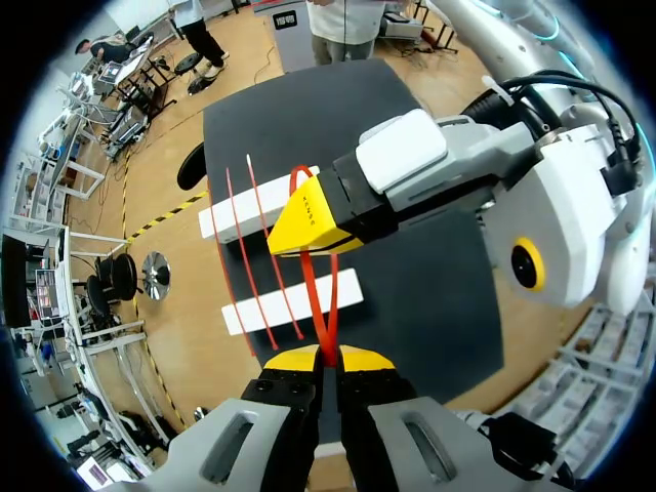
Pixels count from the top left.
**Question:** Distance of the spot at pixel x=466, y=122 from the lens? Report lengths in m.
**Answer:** 0.075

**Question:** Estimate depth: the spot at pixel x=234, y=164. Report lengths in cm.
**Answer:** 53.0

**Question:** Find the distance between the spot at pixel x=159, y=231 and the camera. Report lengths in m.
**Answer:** 1.308

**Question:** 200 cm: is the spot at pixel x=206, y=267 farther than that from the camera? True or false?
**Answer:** False

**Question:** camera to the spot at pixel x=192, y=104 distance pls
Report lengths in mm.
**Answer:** 1390

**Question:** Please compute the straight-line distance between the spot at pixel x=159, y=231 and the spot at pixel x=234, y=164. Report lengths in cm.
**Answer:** 134.4

